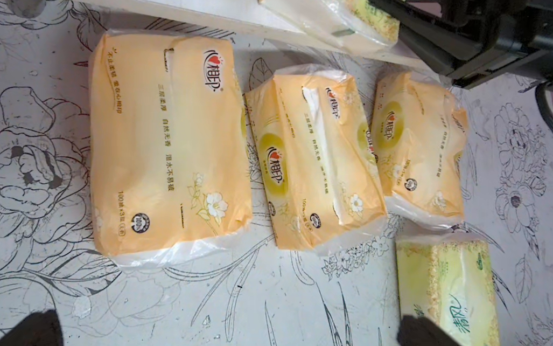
Say the depth of the point at x=328, y=13. [inches] Digits only. -> 9.3
Say the depth of the point at x=318, y=199. [inches] Digits only. -> 11.4
Say the depth of the point at x=499, y=26. [inches] Digits only. -> 8.9
Say the depth of the point at x=350, y=203. [inches] Digits only. -> 12.0
